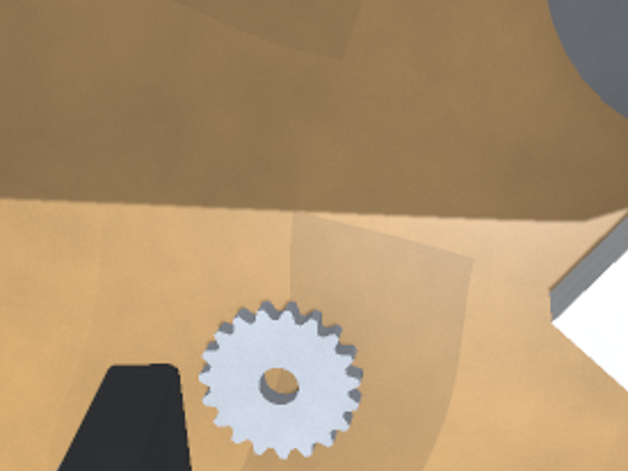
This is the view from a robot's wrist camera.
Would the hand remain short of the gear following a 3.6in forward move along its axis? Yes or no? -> Yes.
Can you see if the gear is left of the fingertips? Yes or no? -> Yes.
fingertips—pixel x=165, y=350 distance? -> ~9.3in.
